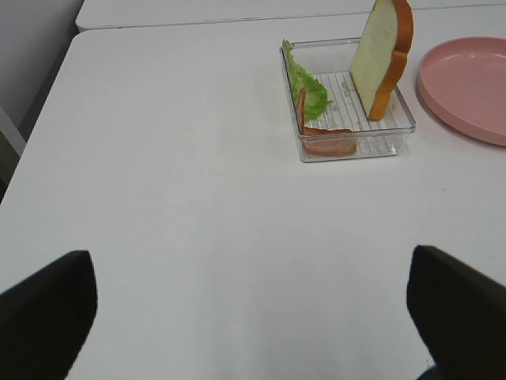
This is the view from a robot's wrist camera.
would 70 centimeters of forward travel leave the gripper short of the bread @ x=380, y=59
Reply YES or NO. NO.
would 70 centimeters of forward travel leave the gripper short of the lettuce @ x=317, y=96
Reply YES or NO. NO.
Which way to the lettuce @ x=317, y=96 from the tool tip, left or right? Right.
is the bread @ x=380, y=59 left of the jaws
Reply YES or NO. NO.
